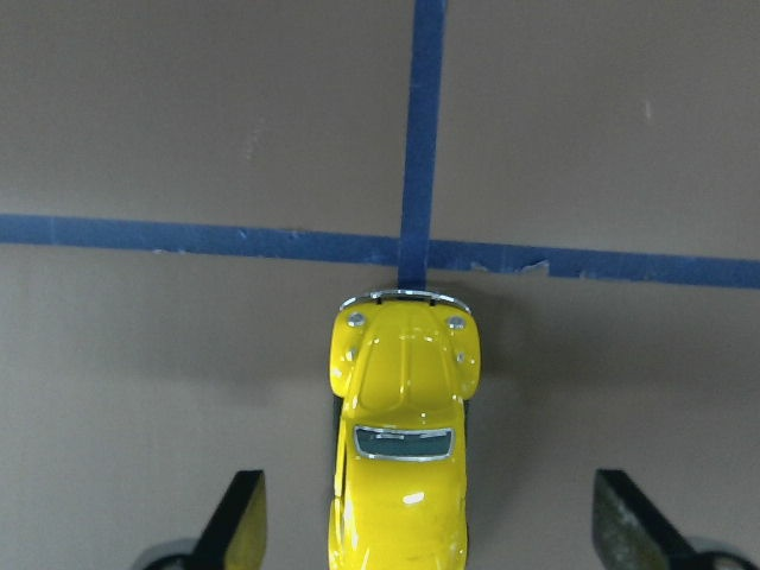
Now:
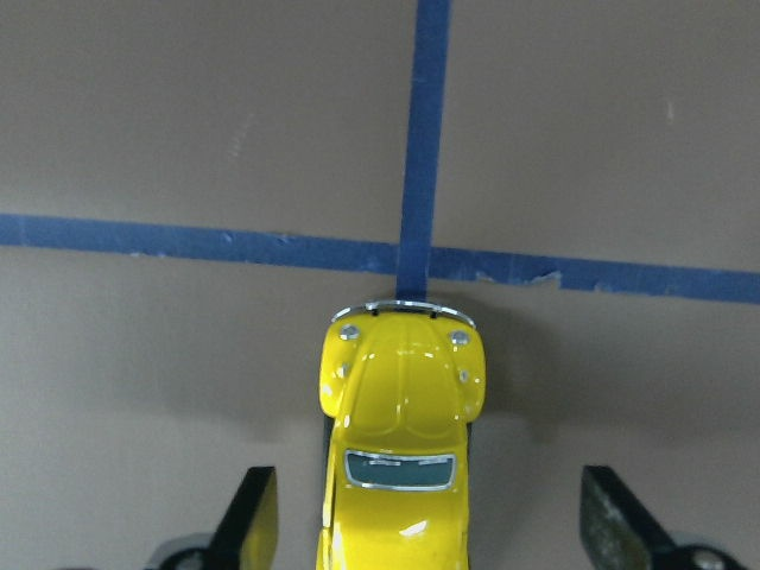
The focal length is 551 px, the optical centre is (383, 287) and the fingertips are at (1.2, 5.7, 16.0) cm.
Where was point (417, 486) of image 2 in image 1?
[419, 456]
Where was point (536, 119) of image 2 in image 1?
[524, 120]
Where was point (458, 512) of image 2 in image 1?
[457, 480]
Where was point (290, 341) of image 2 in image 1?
[301, 328]
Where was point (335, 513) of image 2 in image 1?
[346, 483]
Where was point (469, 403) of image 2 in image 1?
[466, 382]
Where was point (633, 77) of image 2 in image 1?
[613, 80]
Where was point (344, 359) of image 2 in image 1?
[352, 344]
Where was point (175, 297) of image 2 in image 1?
[194, 290]
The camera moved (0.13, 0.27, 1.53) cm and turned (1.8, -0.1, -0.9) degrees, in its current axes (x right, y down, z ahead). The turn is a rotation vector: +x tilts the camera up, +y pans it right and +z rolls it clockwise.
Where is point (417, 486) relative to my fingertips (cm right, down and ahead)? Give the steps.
Match in image 1: (419, 456)
Lens distortion: small
With the camera's turn undone = (419, 456) rotated by (-1.8, 0.1, 0.9) degrees = (418, 476)
Parallax in y = 476 - 486 = -10 px
Pixels from centre = 476 - 287 = 189 px
Depth = (focal length * move down - pixels from centre * move ahead) / parallax = (551 * 0.27 - 189 * 1.53) / (-10) = (148.77 - 289.17) / (-10) = -140.4 / (-10) = 14.0 cm
Right of the camera = (x - centre x) * depth / focal length = (417 - 383) * 14.0 / 551 = 0.9 cm
Down from the camera = (y - centre y) * depth / focal length = (486 - 287) * 14.0 / 551 = 5.1 cm
Offset = (right, down, depth) - fingertips = (0.9, 5.1, 14.0) - (1.2, 5.7, 16.0) = (-0.3, -0.6, -2.0) cm
Between the fingers? yes
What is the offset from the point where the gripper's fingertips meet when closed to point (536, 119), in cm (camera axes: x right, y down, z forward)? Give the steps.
Match in image 1: (524, 120)
Lens distortion: small
With the camera's turn undone = (524, 120) rotated by (-1.8, 0.1, 0.9) degrees = (526, 141)
Parallax in y = 141 - 119 = 22 px
Pixels from centre = 141 - 287 = -146 px
Depth = (focal length * move down - pixels from centre * move ahead) / parallax = (551 * 0.27 - (-146) * 1.53) / 22 = (148.77 - (-223.38)) / 22 = 372.15 / 22 = 16.9 cm
Right of the camera = (x - centre x) * depth / focal length = (536 - 383) * 16.9 / 551 = 4.7 cm
Down from the camera = (y - centre y) * depth / focal length = (119 - 287) * 16.9 / 551 = -5.2 cm
Offset = (right, down, depth) - fingertips = (4.7, -5.2, 16.9) - (1.2, 5.7, 16.0) = (3.5, -10.9, 0.9) cm
Between the fingers? no
